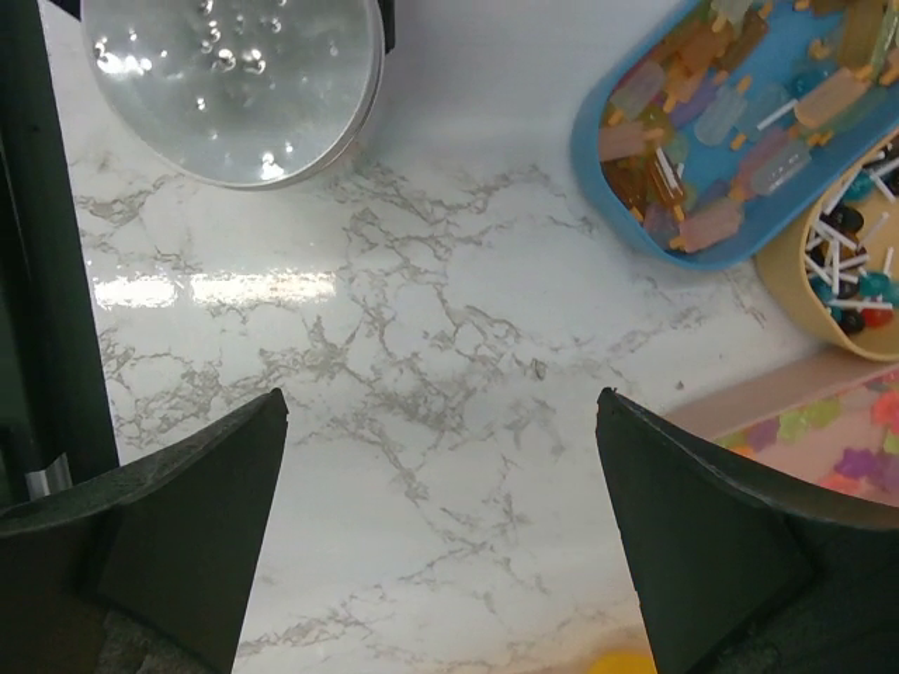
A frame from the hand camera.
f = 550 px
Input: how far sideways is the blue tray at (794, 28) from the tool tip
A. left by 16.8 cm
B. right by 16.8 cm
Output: B
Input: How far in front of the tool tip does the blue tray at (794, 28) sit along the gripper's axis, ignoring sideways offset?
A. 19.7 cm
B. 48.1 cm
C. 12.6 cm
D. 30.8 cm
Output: A
